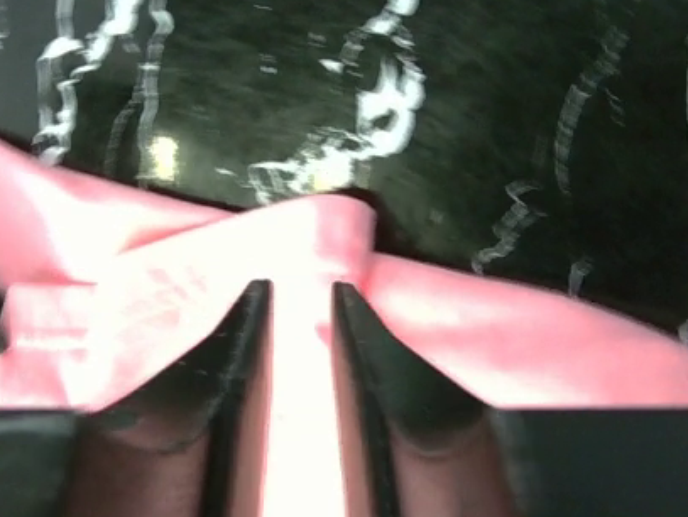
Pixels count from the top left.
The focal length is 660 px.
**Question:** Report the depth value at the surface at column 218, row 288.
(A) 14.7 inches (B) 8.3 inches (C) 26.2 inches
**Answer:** B

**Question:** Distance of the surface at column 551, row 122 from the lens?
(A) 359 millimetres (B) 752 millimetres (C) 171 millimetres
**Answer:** C

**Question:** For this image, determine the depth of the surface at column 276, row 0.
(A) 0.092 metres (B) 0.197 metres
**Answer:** B

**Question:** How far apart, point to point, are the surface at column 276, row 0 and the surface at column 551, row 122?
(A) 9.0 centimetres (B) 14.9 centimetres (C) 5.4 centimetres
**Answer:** A

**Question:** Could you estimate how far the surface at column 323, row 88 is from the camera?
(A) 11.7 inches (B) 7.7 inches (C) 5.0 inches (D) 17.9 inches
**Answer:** B

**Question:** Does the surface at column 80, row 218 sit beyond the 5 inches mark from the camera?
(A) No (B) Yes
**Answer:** B

